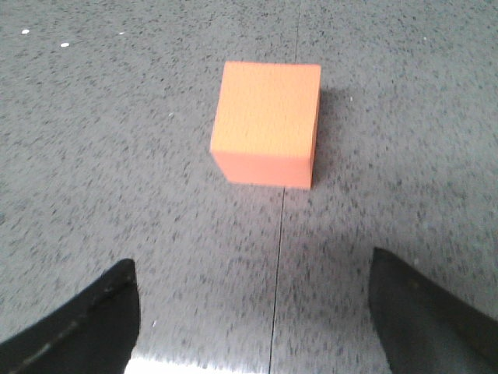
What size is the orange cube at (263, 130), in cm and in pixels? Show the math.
Actual size ≈ 8.4 cm
Endpoints: (259, 185), (270, 63)
Size in pixels = √((270 - 259)² + (185 - 63)²) = 122 px
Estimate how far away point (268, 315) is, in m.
0.252
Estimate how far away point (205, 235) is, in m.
0.275
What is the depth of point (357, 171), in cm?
27.4
